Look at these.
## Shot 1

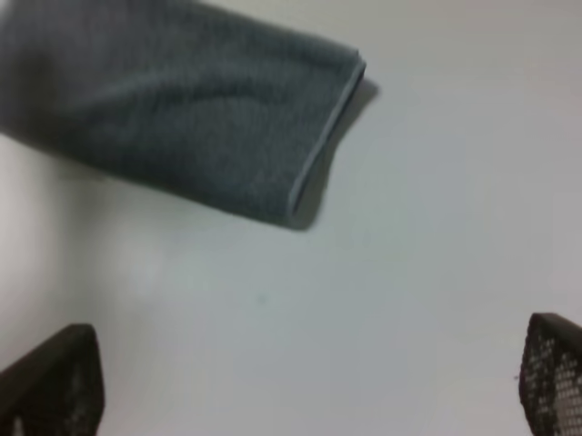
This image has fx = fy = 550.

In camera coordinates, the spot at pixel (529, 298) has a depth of 430mm.
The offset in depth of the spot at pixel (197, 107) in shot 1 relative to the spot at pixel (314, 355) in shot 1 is 63mm.
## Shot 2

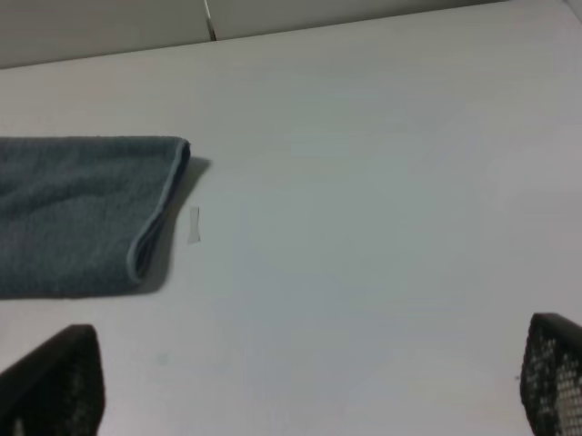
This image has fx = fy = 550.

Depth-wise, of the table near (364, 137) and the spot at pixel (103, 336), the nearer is the spot at pixel (103, 336).
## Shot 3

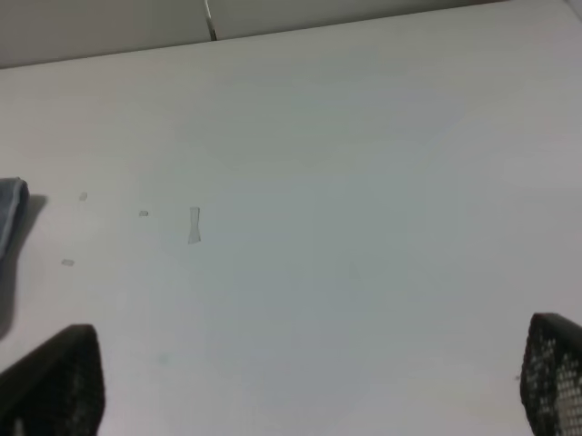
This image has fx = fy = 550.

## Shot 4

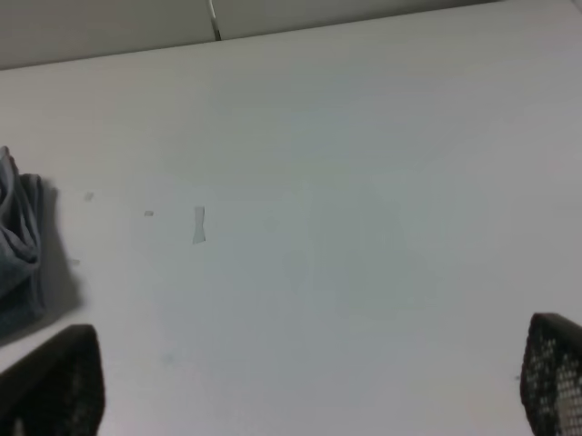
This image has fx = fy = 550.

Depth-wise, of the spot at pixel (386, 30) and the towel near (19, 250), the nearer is the towel near (19, 250).
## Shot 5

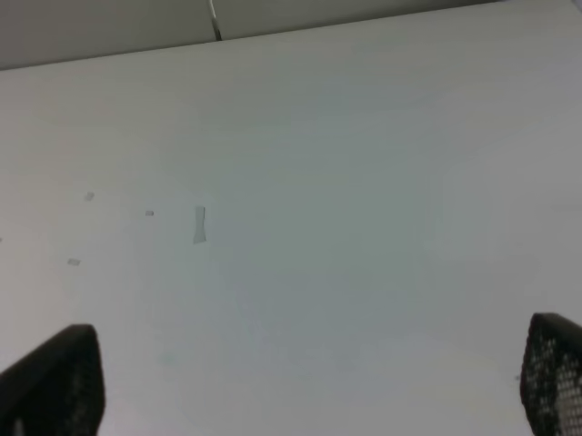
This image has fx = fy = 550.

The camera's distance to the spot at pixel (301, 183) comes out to 503mm.
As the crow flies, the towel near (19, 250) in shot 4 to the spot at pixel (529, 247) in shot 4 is 415mm.
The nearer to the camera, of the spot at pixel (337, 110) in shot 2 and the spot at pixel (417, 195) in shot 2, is the spot at pixel (417, 195) in shot 2.
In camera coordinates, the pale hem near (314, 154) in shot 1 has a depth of 458mm.
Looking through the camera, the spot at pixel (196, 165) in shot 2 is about 528mm away.
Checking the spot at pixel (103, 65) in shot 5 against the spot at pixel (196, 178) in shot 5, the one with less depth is the spot at pixel (196, 178) in shot 5.
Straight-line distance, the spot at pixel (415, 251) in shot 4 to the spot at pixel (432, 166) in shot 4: 96mm.
